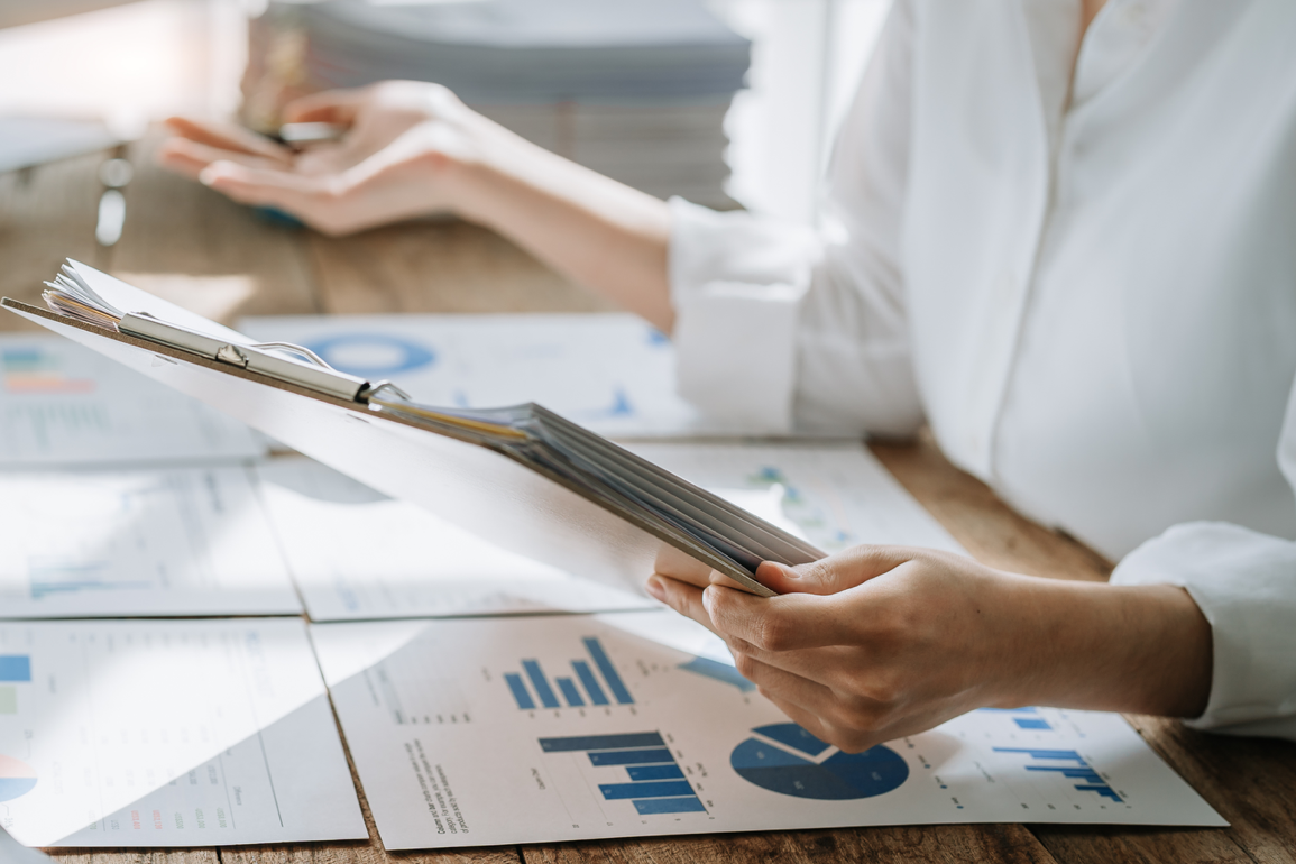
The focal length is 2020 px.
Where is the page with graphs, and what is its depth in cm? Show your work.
Pixel: (678, 741)
Opposite edges: (341, 711), (1216, 819)
Size in pixels = √((1216 - 341)² + (819 - 711)²) = 882 px
True size ≈ 28.7 cm
Distance from the camera = focal length × true size / size in pixels = 2020 × 28.7 / 882 = 65.7 cm
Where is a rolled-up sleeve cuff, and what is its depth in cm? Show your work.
Pixel: (736, 313)
Opposite edges: (727, 212), (750, 431)
Size in pixels = √((750 - 727)² + (431 - 212)²) = 220 px
True size ≈ 10.1 cm
Distance from the camera = focal length × true size / size in pixels = 2020 × 10.1 / 220 = 92.7 cm
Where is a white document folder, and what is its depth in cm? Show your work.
Pixel: (439, 447)
Opposite edges: (2, 303), (818, 555)
Size in pixels = √((818 - 2)² + (555 - 303)²) = 854 px
True size ≈ 25.6 cm
Distance from the camera = focal length × true size / size in pixels = 2020 × 25.6 / 854 = 60.6 cm
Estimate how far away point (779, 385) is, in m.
0.915
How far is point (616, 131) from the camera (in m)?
1.263
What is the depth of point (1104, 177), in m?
0.797
